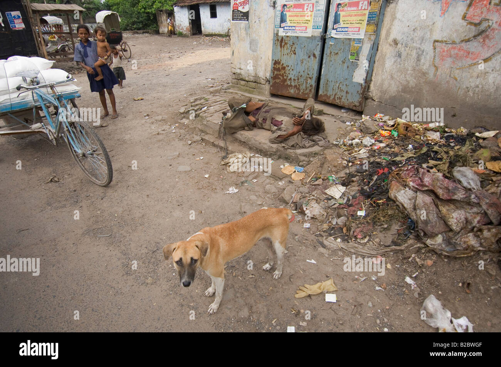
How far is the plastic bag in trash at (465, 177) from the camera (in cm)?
340.8
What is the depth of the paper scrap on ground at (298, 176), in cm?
469.1
